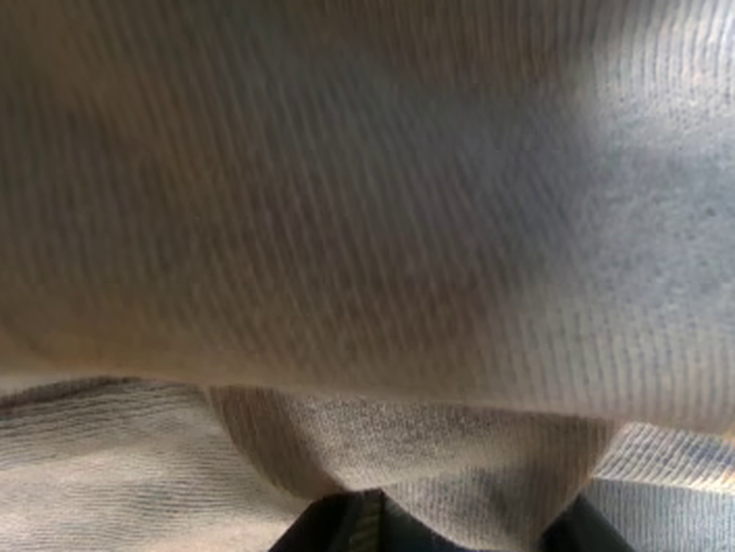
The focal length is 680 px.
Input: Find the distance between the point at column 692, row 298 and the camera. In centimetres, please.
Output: 5.9 cm
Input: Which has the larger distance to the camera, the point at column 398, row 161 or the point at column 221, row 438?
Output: The point at column 221, row 438
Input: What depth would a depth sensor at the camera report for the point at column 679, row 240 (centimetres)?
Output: 5.9 cm
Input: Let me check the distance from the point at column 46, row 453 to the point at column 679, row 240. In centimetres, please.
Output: 8.0 cm
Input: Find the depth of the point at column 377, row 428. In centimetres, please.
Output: 7.8 cm
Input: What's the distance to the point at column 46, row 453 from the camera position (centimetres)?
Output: 9.1 cm
